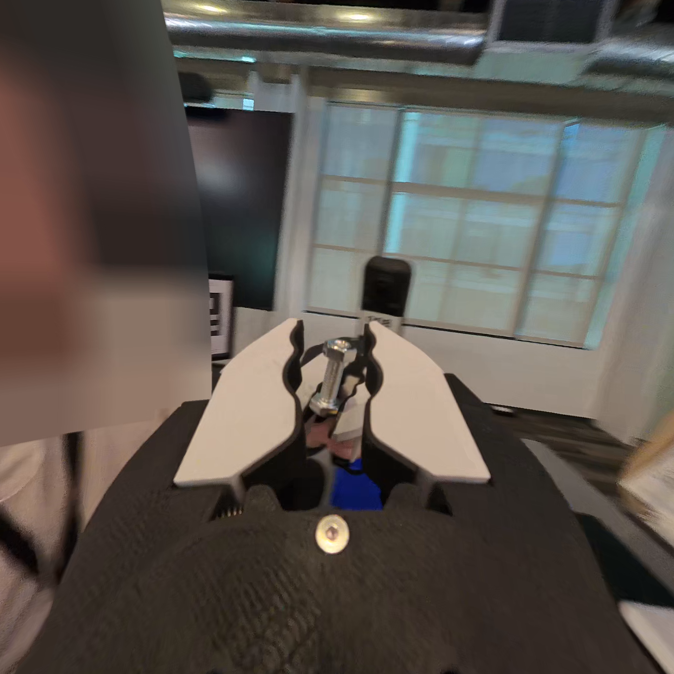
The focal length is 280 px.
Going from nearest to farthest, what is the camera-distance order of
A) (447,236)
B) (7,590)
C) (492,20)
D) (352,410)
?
(352,410) → (7,590) → (492,20) → (447,236)

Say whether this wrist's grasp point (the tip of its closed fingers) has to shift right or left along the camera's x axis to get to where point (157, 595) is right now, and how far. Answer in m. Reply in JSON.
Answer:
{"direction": "left", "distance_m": 0.026}

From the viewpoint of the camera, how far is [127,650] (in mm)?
38

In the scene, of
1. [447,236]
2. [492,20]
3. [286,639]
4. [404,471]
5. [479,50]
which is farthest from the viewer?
[447,236]

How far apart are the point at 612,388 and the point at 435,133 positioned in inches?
118.45

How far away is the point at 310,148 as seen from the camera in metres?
2.763

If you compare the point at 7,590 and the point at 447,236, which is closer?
the point at 7,590

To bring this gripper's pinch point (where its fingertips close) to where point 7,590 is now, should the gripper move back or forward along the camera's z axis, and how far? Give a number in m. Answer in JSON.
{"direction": "forward", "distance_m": 0.091}

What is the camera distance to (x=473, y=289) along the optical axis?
9.525 feet

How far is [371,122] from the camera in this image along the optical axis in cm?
274.2

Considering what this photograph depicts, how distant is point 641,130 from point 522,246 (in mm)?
1339

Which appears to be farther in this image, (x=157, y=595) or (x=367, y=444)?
(x=367, y=444)

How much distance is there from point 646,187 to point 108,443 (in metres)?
4.051

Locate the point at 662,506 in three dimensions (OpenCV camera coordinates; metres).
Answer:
(0.377, 0.196, 0.327)

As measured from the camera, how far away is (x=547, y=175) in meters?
2.674

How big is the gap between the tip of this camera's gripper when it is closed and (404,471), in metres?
0.089

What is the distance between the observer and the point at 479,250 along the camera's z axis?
284.2 cm

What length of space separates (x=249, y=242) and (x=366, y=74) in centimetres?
219.4

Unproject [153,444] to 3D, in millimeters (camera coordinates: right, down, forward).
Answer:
(-46, 27, 71)

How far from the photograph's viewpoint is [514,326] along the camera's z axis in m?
2.915

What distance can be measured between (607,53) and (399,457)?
10.006 ft

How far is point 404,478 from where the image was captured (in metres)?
0.067

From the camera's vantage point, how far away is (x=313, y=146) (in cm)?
275.7

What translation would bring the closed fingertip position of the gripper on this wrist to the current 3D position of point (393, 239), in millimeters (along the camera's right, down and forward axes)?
(583, -990, 2755)

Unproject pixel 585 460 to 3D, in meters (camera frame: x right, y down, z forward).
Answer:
(1.917, 0.950, 2.182)

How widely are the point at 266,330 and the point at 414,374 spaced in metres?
2.843

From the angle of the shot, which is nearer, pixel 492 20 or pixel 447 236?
pixel 492 20
